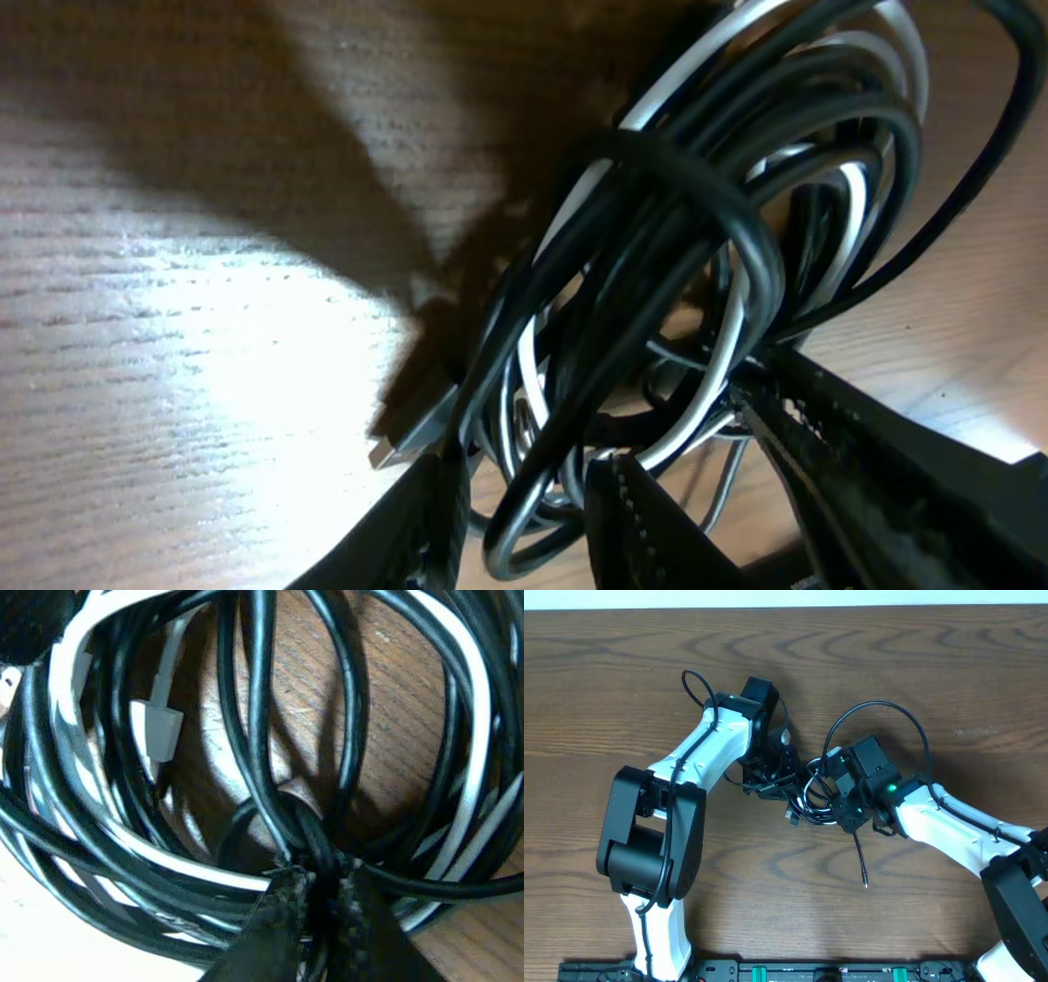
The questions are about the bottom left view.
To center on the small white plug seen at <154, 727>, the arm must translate left.
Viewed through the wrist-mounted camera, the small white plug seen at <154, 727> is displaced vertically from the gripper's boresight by 0.031 metres up.
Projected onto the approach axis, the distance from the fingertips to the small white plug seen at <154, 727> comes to 0.027 metres.
